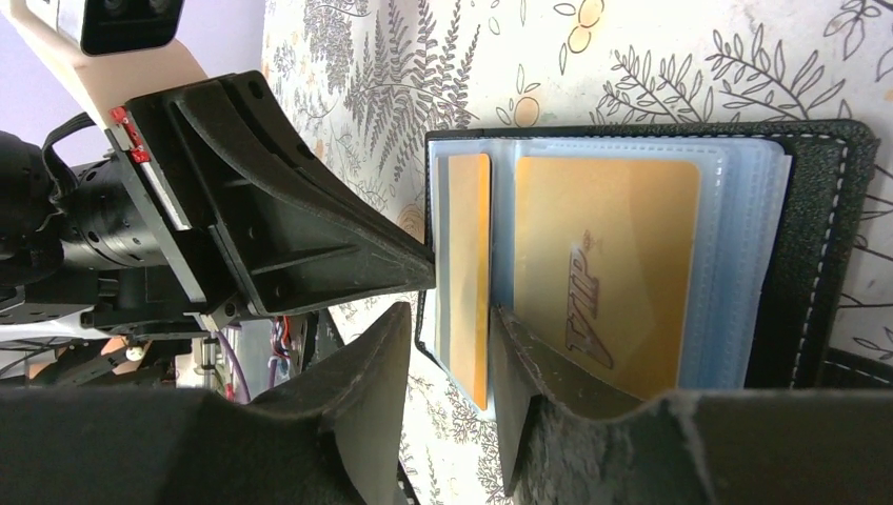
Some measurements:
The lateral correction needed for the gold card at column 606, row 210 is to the right.
